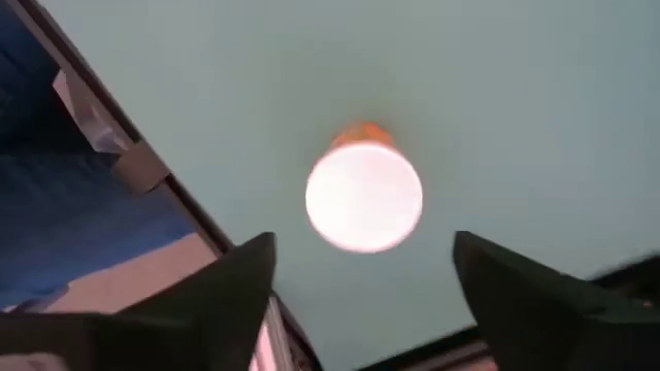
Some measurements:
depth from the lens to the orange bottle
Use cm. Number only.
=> 12
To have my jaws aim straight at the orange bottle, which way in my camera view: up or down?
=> up
